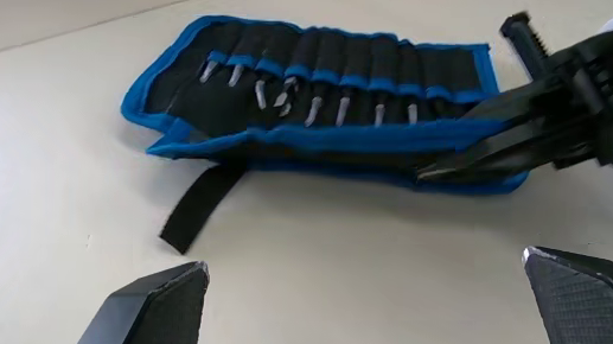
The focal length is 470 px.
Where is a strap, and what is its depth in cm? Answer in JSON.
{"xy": [202, 208], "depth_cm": 20.5}
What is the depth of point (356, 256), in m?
0.20
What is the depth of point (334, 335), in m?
0.17
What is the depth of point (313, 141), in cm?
20.5
